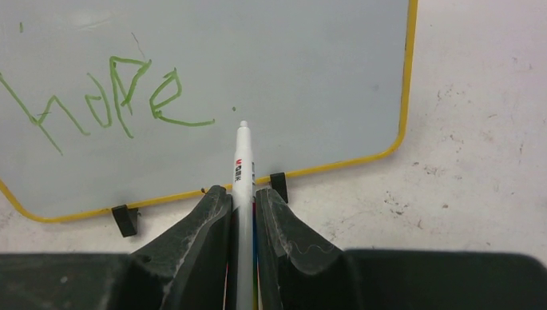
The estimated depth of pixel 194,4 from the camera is 8.6 inches.
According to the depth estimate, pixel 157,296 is 1.6 inches from the camera.
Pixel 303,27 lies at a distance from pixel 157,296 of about 8.9 inches.
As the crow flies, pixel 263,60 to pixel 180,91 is 2.6 inches.
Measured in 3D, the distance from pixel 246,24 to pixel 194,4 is 1.4 inches.
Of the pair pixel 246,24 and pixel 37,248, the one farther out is pixel 37,248.
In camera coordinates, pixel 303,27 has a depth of 9.4 inches.
